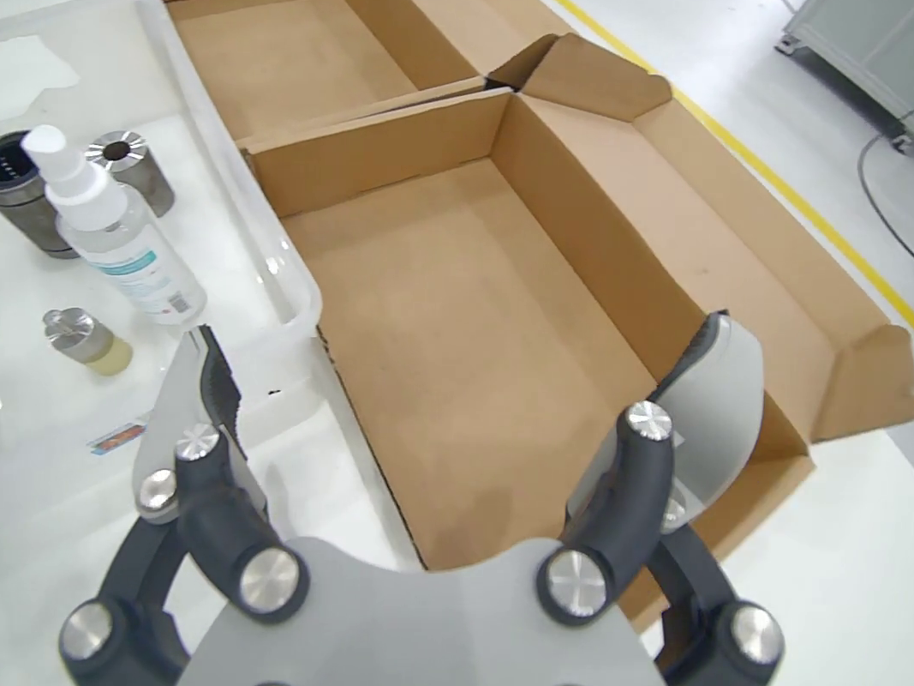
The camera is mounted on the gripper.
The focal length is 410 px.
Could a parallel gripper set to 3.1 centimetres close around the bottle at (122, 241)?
No
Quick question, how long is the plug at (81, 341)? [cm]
5.4 centimetres
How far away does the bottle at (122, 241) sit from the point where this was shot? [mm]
194 millimetres
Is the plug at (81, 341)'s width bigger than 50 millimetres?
No
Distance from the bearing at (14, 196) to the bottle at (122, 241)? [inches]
3.9 inches
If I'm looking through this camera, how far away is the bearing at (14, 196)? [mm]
221 millimetres
